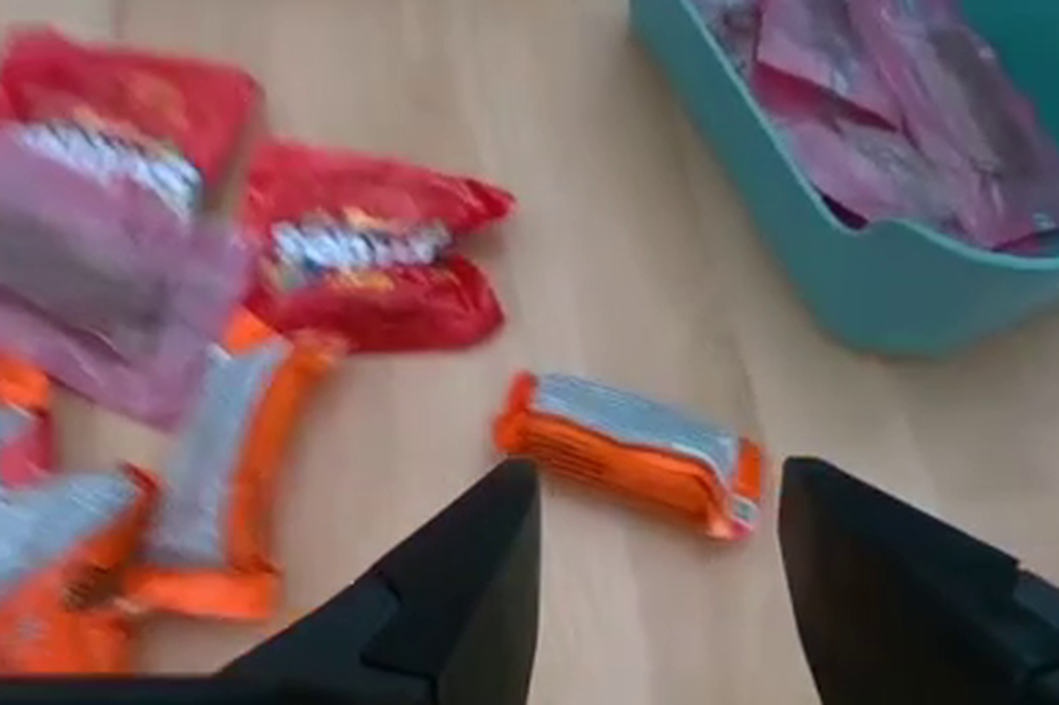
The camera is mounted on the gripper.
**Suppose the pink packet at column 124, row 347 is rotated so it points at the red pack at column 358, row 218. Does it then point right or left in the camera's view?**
Right.

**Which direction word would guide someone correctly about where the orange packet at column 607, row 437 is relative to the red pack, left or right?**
Right.

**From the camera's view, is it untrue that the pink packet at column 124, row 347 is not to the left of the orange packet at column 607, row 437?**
Yes.

